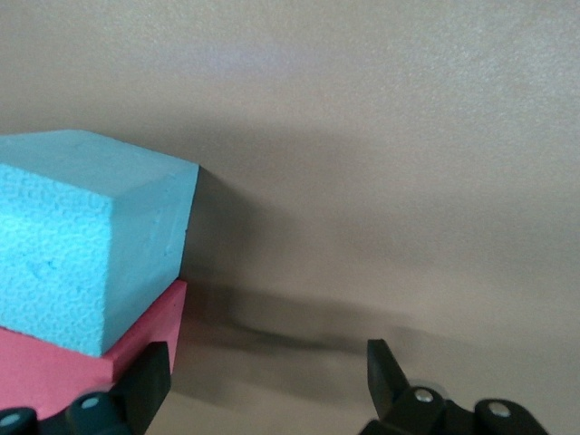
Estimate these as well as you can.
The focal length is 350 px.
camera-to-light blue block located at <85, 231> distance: 10.1 centimetres
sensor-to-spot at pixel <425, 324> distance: 16.1 centimetres
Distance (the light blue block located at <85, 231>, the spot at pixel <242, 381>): 12.3 centimetres
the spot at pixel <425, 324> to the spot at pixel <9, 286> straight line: 16.2 centimetres
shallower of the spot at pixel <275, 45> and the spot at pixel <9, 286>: the spot at pixel <9, 286>
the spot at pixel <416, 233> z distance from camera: 14.9 centimetres
